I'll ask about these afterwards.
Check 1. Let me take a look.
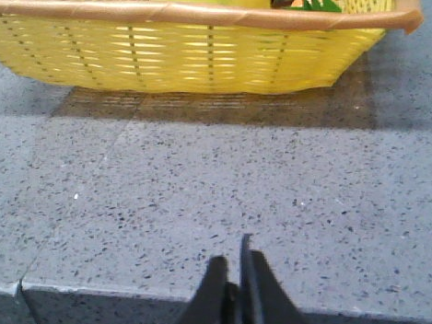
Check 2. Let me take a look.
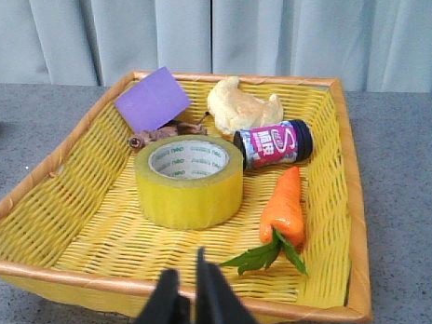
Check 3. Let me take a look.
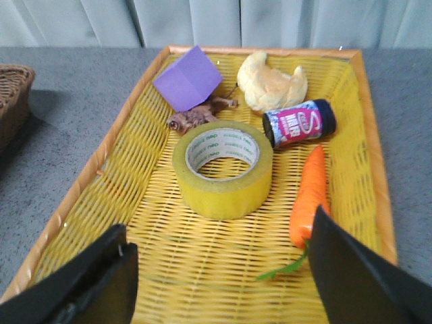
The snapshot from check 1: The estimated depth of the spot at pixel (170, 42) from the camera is 0.27 meters.
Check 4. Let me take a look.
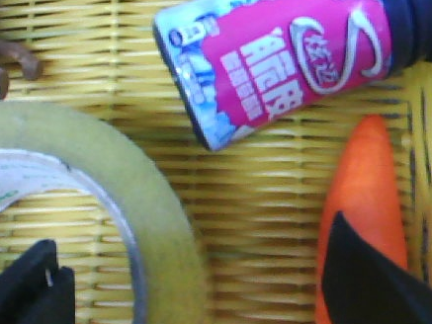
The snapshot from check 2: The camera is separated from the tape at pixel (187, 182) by 0.43 meters.
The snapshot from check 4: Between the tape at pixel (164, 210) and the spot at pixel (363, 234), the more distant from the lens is the spot at pixel (363, 234).
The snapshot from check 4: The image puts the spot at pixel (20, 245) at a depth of 0.18 meters.
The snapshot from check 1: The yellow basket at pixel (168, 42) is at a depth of 0.27 meters.
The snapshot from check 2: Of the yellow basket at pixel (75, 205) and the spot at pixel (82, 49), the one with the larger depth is the spot at pixel (82, 49).
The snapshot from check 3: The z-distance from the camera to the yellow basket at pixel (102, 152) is 0.38 meters.
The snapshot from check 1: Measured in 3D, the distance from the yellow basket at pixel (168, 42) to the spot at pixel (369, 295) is 0.18 meters.
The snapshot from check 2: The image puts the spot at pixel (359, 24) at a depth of 0.70 meters.
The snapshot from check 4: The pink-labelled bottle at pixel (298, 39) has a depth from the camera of 0.14 meters.
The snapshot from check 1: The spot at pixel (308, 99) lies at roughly 0.31 meters from the camera.
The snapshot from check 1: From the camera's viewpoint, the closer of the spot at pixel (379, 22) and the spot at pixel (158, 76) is the spot at pixel (379, 22).
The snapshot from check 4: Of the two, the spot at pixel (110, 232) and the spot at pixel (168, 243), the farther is the spot at pixel (110, 232).
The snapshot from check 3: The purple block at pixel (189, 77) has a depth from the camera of 0.44 meters.
